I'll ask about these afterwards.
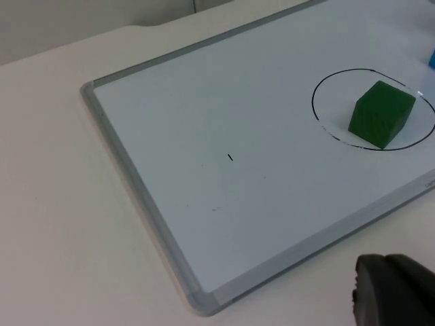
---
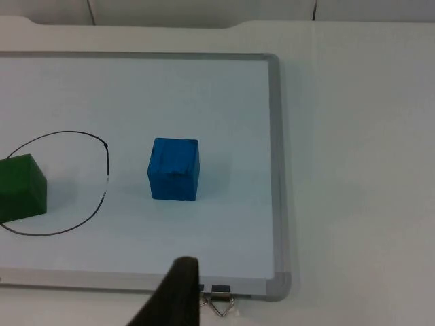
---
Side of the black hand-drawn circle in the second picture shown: left.
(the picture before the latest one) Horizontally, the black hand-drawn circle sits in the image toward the right.
